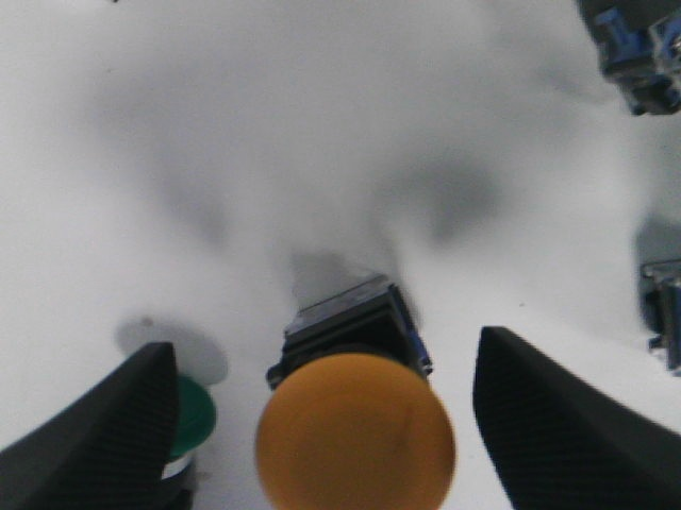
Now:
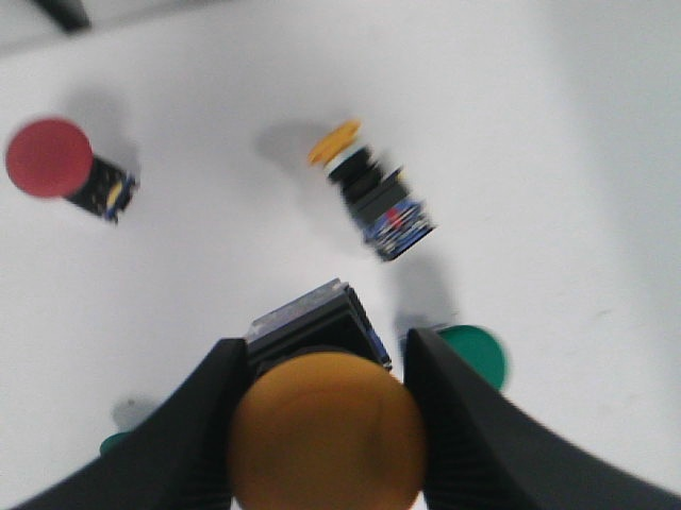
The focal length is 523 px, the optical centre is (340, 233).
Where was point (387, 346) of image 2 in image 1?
[606, 278]
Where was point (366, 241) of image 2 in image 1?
[615, 67]
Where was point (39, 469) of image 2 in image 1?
[17, 398]
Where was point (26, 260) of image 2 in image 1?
out of view
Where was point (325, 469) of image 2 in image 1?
moved
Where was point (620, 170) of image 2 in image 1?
out of view
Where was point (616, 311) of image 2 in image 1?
out of view
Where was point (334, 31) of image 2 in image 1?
out of view
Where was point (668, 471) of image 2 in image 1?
out of view
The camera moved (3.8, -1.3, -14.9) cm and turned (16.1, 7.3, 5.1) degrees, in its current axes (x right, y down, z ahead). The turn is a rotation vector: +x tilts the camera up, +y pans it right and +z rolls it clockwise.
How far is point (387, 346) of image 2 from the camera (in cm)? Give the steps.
Same point in image 1: (606, 278)
Lens distortion: small
Without the rotation = (606, 278) rotated by (-16.1, -7.3, -5.1) degrees = (549, 405)
Shift in x = 549 − 387 = 162 px
Pixels from centre = 549 − 340 = 209 px
Depth = (focal length × move right − pixels from centre × move ahead) / shift = (523 × 3.8 − 209 × (-14.9)) / 162 = (1987.4 − (-3114.1)) / 162 = 5101.5 / 162 = 31.5 cm
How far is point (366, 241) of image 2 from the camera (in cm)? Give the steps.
Same point in image 1: (615, 67)
Lens distortion: small
Without the rotation = (615, 67) rotated by (-16.1, -7.3, -5.1) degrees = (516, 205)
Shift in x = 516 − 366 = 150 px
Pixels from centre = 516 − 340 = 176 px
Depth = (focal length × move right − pixels from centre × move ahead) / shift = (523 × 3.8 − 176 × (-14.9)) / 150 = (1987.4 − (-2622.4)) / 150 = 4609.8 / 150 = 30.7 cm
